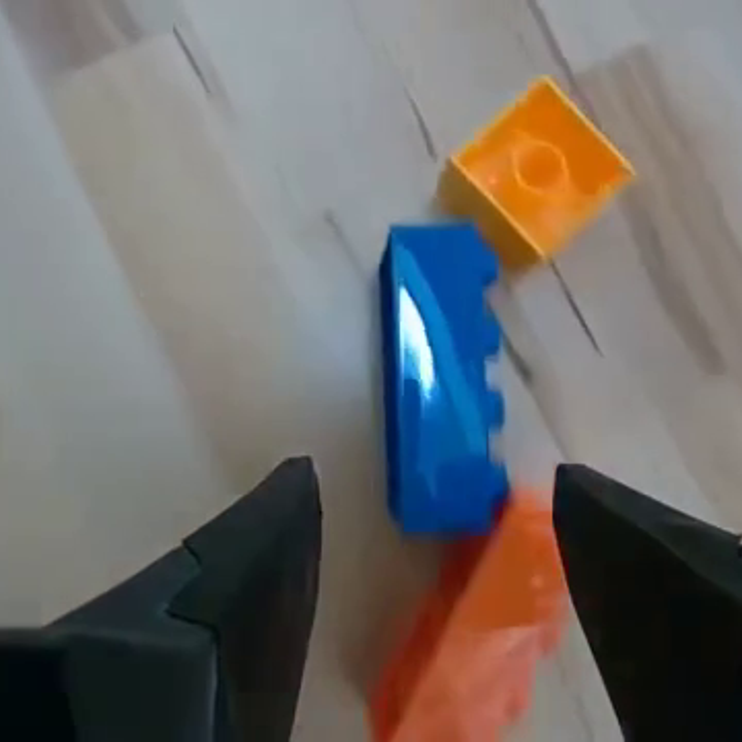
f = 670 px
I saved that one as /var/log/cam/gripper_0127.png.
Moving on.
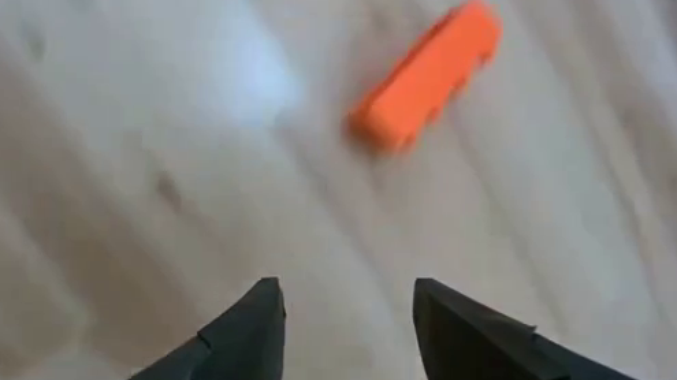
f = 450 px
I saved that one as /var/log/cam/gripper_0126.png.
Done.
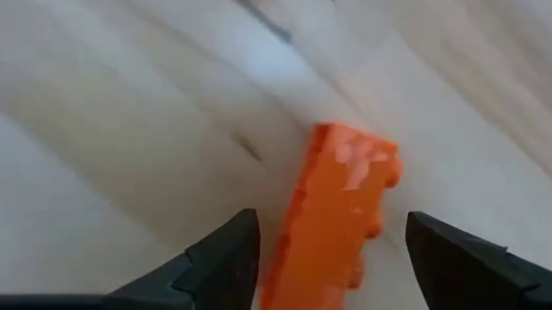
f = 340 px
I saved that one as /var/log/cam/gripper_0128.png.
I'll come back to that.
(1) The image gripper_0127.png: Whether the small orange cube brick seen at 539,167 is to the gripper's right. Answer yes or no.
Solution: yes
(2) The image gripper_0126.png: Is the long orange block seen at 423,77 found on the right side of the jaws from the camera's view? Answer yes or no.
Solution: yes
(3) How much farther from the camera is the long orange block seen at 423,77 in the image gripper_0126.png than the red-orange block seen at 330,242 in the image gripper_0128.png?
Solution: 3.2 inches
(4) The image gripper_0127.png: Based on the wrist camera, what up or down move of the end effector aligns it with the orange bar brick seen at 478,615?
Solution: down: 1.6 inches
